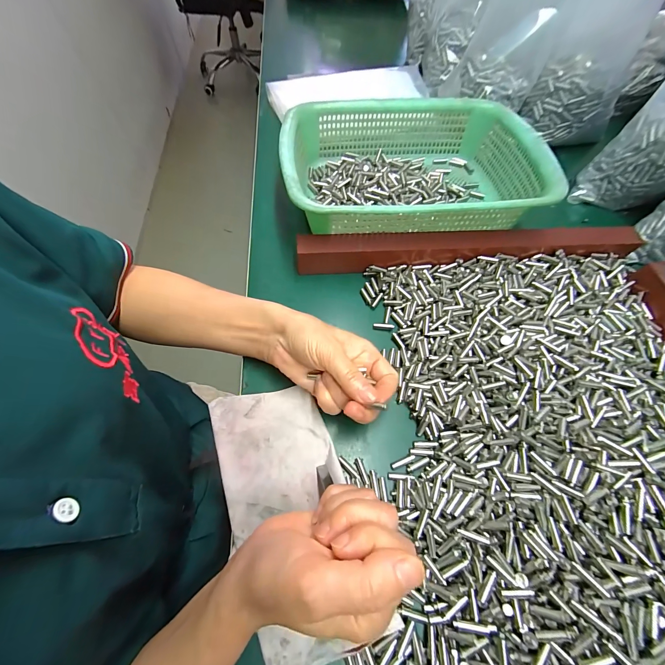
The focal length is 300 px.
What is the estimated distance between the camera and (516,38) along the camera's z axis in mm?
408

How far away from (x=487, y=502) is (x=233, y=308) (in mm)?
264

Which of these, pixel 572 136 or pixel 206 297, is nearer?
pixel 206 297

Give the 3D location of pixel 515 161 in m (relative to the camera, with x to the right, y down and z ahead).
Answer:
(0.235, -0.219, 0.386)

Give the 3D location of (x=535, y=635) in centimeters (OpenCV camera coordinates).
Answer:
(12.6, 18.8, 18.6)

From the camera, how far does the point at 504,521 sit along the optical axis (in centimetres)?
21.5

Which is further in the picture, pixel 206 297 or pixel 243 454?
pixel 206 297

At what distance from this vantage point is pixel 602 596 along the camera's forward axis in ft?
0.610

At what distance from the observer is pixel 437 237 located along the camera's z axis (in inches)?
13.26

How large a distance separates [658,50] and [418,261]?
624 millimetres

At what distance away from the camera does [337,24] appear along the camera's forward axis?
2.634 ft

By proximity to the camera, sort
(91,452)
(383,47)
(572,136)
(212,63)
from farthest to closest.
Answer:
(212,63)
(383,47)
(572,136)
(91,452)

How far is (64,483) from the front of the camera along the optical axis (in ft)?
0.449

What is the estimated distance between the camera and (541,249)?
0.344m

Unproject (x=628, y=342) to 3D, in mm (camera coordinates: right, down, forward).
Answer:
(297, 11, 301)

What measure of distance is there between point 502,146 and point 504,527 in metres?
0.444

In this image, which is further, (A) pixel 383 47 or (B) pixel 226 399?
(A) pixel 383 47

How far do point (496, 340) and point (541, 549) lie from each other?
163 millimetres

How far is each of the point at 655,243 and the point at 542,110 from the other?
0.256 metres

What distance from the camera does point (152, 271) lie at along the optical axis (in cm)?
30.8

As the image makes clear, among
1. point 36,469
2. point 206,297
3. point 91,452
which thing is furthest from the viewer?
point 206,297

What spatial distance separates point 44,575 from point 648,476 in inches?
14.12

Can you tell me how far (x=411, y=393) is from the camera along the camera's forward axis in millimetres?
277
